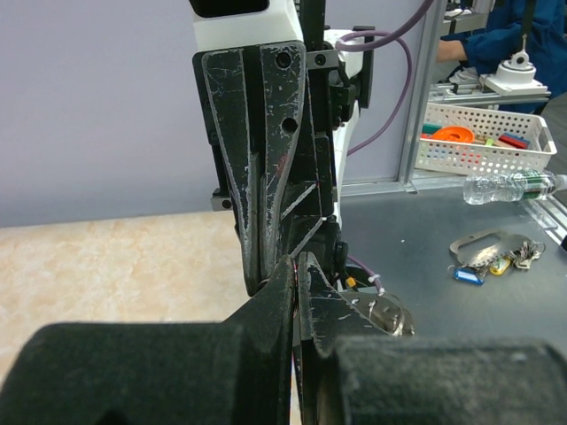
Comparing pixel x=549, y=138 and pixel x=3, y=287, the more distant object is pixel x=549, y=138.
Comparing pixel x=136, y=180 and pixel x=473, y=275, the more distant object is pixel x=136, y=180.
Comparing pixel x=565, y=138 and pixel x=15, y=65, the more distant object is pixel x=565, y=138.
